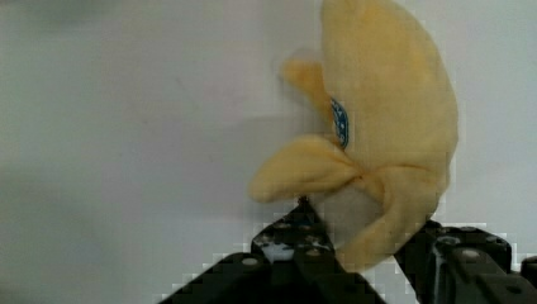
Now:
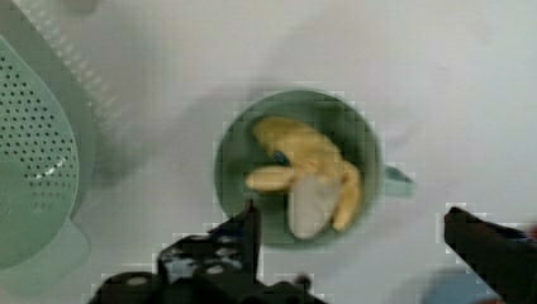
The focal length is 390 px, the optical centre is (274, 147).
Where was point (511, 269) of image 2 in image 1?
on the gripper
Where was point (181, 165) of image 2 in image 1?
out of view
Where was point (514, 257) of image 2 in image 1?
on the gripper
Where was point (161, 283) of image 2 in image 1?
on the gripper
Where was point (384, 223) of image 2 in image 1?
out of view
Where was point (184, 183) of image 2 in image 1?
out of view
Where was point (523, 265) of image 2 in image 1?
on the gripper
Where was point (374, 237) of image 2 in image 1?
out of view
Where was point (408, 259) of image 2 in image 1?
out of view
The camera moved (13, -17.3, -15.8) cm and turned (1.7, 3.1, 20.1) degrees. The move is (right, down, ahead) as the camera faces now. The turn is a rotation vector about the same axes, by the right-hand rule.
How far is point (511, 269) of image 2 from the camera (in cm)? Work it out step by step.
In image 1: it moves with the camera, so can't triangulate
Depth by eye ≈ 12.5 cm
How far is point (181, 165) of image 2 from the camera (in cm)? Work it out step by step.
In image 1: out of view, so can't triangulate
Depth by eye ≈ 34.1 cm
